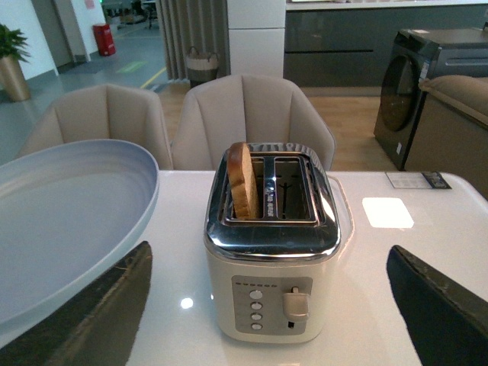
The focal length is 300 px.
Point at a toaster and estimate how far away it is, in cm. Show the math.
Position in the image: (271, 261)
Edge pixels: (204, 243), (339, 243)
Apparent span = 339 - 204 = 135 px
Physical span ≈ 14.2 cm
Distance from the camera = focal length * physical span / apparent span = 300 * 14.2 / 135 = 31.6 cm
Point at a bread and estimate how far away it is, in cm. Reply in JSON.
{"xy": [239, 171], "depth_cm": 35.8}
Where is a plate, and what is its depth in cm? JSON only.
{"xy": [78, 200], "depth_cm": 28.5}
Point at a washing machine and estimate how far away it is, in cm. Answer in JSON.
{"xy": [431, 53], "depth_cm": 178.8}
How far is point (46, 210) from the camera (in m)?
0.279
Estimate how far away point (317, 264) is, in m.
0.306
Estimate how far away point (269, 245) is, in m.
0.308
